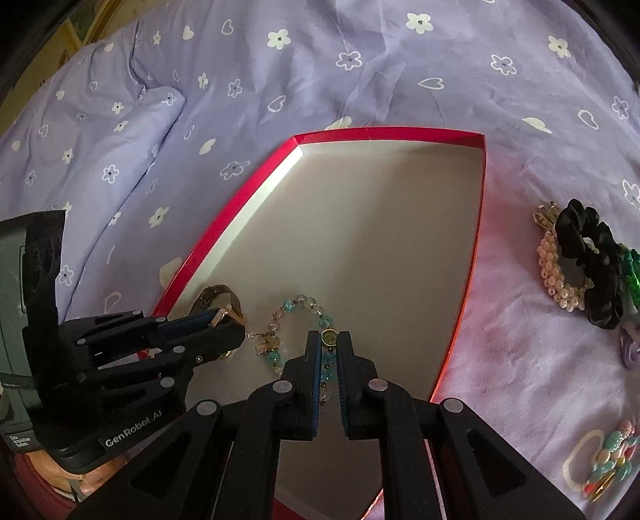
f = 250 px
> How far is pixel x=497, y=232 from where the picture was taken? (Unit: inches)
Pixel x=497, y=232 sits about 5.2 inches away.
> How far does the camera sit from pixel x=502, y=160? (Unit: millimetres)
154 millimetres or so.
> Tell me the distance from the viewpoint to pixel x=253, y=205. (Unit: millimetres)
I'd estimate 235 millimetres.
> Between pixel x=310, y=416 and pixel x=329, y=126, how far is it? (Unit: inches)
I'd say 12.4 inches.
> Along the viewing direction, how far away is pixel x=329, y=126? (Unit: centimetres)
Approximately 27.6 centimetres.
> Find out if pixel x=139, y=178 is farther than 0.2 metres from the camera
yes
